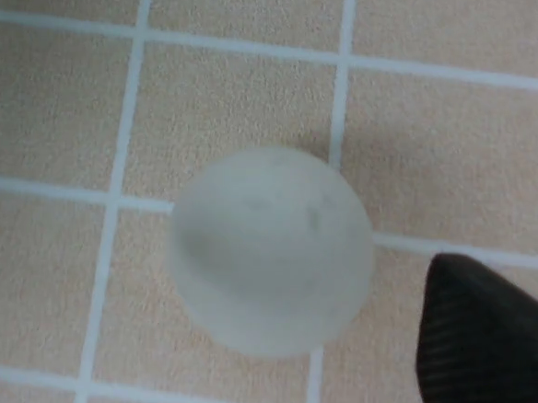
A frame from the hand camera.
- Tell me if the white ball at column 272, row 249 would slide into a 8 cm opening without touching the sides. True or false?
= True.
